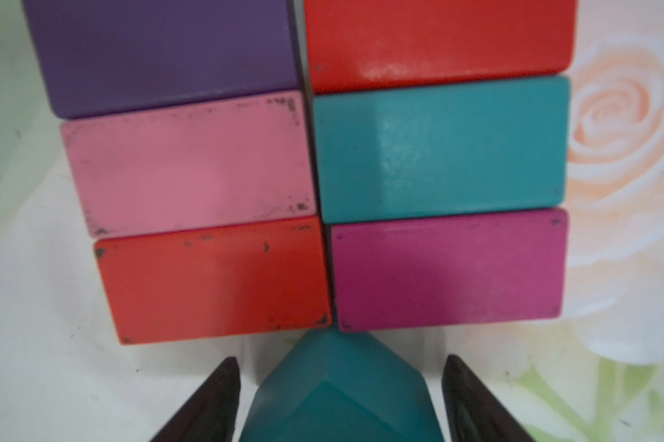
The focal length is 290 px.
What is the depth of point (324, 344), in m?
0.082
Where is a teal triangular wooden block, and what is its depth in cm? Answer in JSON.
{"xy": [343, 412], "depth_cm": 7.0}
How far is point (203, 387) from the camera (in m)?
0.081
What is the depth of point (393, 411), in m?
0.075
